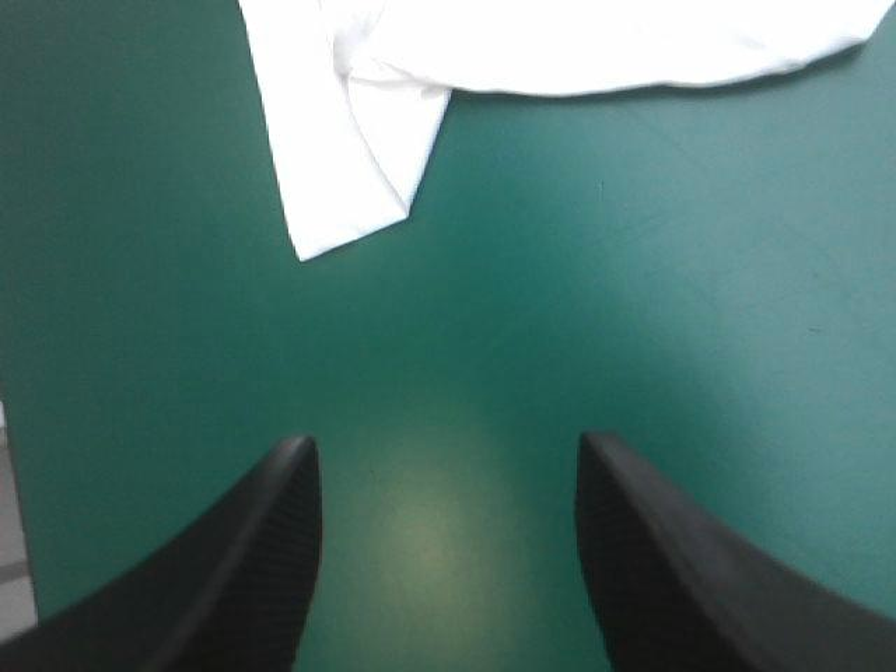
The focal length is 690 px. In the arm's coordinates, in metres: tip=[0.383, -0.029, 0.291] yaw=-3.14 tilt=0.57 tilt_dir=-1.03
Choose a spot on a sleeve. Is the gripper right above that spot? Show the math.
Sleeve: at (352, 154)
Going straight down, the gripper lands at: (590, 415)
Gap right in the picture ≈ -0.119 m
Gap up in the picture ≈ 0.140 m
Picture right, in the arm's axes = (cos(yaw), sin(yaw)) = (cos(-3.14), sin(-3.14)) = (-1.000, -0.002)
Picture up, in the arm's axes = (-sin(yaw), cos(yaw)) = (0.002, -1.000)
Move = gap right × picture right + gap up × picture up = -0.119 × (-1.000, -0.002) + 0.140 × (0.002, -1.000) = (0.119, -0.140) m
New position = tip + move = (0.383, -0.029) + (0.119, -0.140) = (0.502, -0.169) m
Distance to move = √(0.119² + (-0.140)²) = 0.184 m
Lined up (within 0.02 m)? 0.184 ≥ 0.02, so no
